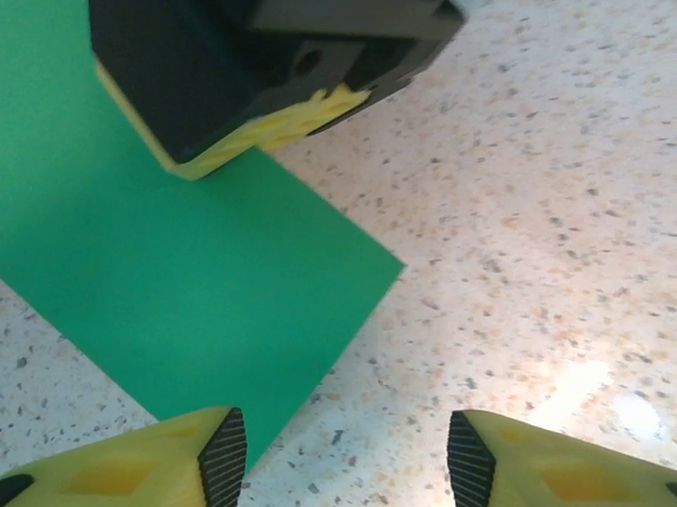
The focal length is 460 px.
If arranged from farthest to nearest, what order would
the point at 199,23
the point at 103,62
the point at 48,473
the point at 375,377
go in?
the point at 375,377, the point at 103,62, the point at 199,23, the point at 48,473

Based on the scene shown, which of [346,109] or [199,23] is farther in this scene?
[346,109]

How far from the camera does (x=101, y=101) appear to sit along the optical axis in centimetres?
15.8

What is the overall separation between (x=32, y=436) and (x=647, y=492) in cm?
17.4

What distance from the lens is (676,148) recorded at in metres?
0.17

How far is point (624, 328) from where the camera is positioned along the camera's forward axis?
0.16 meters

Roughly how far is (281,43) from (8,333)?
14.5cm

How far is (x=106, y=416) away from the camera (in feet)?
0.51

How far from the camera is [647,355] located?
0.16 metres

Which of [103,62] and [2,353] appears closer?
[103,62]

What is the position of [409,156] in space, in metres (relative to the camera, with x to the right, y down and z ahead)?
(0.026, -0.036, 0.171)

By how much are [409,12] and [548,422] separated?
13.5cm

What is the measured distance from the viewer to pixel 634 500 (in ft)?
0.20

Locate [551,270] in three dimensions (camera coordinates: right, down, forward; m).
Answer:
(0.076, 0.006, 0.163)

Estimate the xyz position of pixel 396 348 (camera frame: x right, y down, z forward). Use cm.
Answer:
(2.0, 3.3, 15.8)

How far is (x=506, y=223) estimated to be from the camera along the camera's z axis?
0.546 ft

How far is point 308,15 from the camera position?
69 mm

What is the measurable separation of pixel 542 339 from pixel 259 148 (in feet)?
0.38

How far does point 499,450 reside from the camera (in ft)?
0.24

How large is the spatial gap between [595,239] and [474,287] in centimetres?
4.8

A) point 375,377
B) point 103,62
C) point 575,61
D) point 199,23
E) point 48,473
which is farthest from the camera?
point 575,61

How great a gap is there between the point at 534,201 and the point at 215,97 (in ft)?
0.41

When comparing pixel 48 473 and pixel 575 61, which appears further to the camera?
pixel 575 61
